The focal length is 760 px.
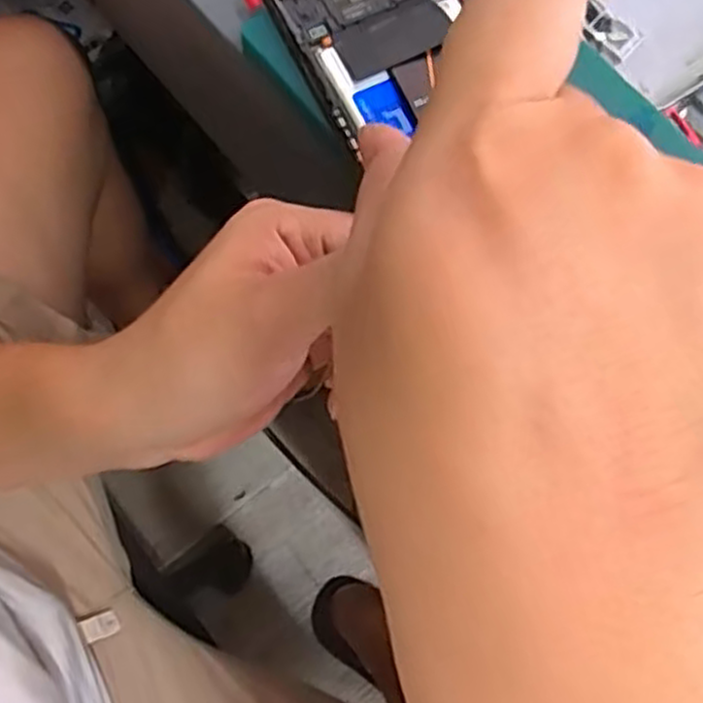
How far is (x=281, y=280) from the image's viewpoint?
0.842 feet

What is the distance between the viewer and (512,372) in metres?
0.139

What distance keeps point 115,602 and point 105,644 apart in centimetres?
2.5

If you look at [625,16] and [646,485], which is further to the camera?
[625,16]

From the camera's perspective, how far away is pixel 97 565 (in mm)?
498

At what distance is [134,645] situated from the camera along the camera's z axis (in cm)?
49.1

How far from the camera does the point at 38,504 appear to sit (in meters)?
0.481

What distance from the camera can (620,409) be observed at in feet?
0.469

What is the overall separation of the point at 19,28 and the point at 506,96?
0.490 m

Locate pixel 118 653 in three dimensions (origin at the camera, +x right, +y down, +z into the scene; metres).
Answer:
(-0.144, 0.180, 0.482)

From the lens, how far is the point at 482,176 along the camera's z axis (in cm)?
14.1

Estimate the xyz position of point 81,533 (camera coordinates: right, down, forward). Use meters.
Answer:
(-0.177, 0.116, 0.497)

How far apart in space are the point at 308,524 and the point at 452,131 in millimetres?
872

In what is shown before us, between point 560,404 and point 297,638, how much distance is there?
0.875m

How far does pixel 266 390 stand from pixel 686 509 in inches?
5.83

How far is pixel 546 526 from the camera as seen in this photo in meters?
0.142

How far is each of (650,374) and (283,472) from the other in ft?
2.821

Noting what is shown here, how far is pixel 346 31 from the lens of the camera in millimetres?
283

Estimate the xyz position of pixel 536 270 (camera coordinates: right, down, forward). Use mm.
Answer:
(32, -15, 138)

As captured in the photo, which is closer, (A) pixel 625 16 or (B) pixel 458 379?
(B) pixel 458 379
